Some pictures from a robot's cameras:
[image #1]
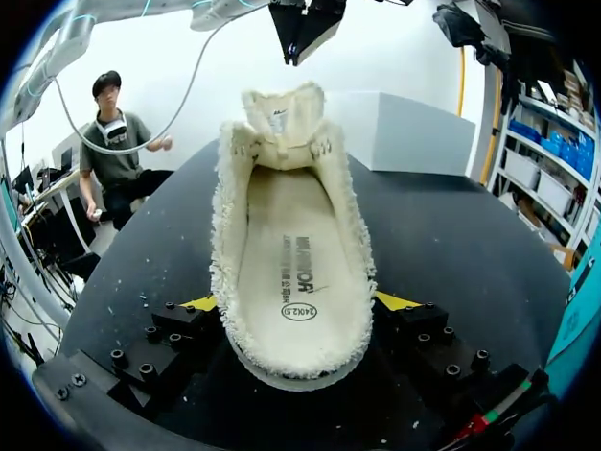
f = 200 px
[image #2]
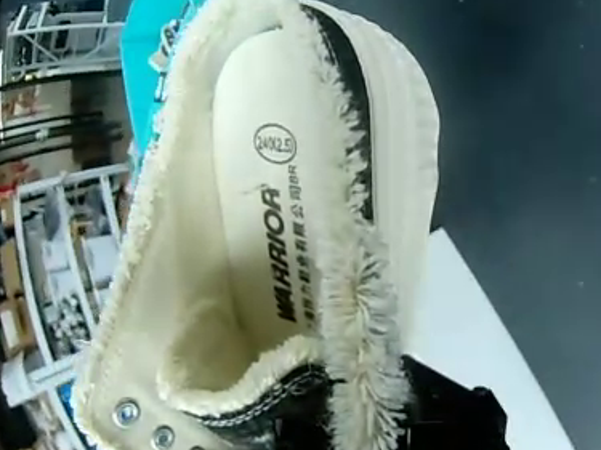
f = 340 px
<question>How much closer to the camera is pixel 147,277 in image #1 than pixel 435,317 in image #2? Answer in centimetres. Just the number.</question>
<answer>11.7</answer>
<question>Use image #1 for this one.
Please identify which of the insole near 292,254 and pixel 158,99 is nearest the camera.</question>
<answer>insole near 292,254</answer>
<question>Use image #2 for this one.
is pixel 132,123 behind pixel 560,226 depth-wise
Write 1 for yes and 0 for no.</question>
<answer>1</answer>
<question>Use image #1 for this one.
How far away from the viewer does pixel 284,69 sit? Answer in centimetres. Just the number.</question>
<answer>111.9</answer>
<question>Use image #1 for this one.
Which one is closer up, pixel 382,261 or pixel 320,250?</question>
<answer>pixel 320,250</answer>
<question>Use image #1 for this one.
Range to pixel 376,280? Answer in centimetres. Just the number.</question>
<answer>14.1</answer>
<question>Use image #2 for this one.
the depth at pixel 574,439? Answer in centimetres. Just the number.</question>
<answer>23.8</answer>
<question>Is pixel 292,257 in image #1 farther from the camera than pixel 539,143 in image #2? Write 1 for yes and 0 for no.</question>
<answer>0</answer>
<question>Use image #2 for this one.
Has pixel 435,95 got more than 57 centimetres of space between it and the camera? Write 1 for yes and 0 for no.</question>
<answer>0</answer>
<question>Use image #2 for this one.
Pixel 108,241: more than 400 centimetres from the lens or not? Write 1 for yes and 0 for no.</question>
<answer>0</answer>
